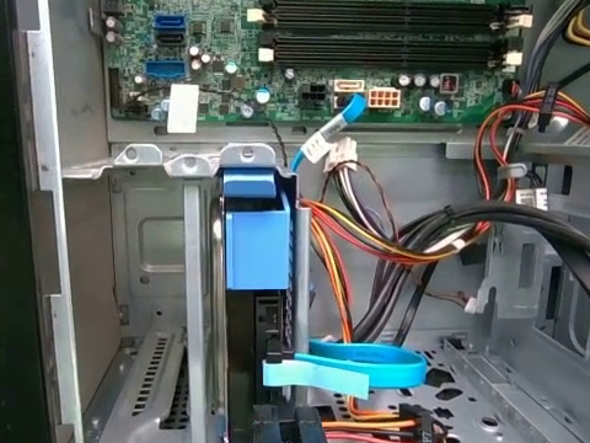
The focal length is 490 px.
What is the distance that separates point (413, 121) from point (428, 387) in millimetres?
159

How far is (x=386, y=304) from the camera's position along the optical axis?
27.0 centimetres

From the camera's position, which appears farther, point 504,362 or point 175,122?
point 504,362

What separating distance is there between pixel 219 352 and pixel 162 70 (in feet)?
0.575

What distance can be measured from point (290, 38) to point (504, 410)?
0.755 feet

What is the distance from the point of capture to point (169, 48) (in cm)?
27.5

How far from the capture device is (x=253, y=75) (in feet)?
0.928

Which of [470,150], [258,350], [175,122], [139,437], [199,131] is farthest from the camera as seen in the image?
[470,150]

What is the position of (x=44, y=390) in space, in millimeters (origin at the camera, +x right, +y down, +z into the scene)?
(-77, 52, 143)

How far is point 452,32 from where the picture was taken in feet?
0.952

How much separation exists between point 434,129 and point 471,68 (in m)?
0.041

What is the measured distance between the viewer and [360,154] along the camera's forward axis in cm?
31.1

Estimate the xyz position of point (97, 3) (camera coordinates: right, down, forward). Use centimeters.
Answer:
(-10.8, -12.0, 26.2)

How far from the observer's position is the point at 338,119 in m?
0.245

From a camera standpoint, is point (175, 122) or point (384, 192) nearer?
point (175, 122)

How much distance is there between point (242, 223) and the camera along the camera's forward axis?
158mm

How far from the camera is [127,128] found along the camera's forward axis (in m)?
0.287

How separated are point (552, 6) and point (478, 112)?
0.078 m

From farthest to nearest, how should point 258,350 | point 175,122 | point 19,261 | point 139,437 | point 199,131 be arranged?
point 199,131
point 175,122
point 139,437
point 258,350
point 19,261

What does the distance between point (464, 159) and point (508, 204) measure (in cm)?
7.5

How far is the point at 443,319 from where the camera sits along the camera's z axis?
342mm

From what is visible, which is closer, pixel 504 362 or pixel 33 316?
pixel 33 316

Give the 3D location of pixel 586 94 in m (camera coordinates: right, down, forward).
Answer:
(0.186, -0.081, 0.323)
